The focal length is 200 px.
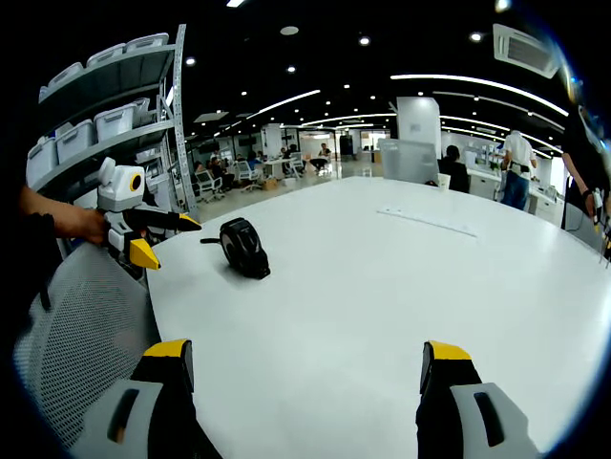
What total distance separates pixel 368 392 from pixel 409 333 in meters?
0.09

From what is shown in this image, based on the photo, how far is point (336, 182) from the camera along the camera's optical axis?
102.4 centimetres

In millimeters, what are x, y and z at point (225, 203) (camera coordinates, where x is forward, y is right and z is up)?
(3704, -1607, 803)

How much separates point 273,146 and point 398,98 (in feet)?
12.54

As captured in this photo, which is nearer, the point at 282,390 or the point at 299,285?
the point at 282,390

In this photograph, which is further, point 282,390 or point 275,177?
point 275,177

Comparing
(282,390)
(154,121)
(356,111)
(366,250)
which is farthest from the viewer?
(356,111)

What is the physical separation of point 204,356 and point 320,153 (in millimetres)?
5683

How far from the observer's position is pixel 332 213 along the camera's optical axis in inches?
22.08

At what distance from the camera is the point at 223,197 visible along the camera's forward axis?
13.591ft

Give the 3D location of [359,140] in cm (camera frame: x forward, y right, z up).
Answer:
(511.5, 148.7, 297.1)

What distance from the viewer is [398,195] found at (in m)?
0.71

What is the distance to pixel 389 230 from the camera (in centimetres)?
43.2

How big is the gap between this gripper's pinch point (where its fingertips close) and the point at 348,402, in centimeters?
7.9

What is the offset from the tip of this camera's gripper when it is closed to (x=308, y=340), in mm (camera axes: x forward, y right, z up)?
(74, -3, -42)

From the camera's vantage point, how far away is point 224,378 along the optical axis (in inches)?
6.16

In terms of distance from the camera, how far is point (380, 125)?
494.0 cm

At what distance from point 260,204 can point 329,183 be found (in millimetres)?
445

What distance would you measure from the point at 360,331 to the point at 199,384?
0.18 m

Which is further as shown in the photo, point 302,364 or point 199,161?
point 199,161

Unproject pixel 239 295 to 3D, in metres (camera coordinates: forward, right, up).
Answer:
(0.278, -0.100, -0.074)

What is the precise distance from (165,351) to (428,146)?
5.186 feet

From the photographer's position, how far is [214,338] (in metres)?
0.20

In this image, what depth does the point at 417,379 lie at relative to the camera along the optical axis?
0.450ft

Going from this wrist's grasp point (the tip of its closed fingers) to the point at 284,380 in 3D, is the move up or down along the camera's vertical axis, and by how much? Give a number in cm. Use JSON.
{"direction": "down", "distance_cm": 6.5}

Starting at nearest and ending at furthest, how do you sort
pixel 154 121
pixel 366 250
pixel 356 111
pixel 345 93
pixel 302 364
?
pixel 302 364 < pixel 366 250 < pixel 154 121 < pixel 345 93 < pixel 356 111

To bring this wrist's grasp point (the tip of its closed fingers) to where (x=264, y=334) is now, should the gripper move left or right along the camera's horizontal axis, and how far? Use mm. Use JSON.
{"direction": "left", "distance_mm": 52}
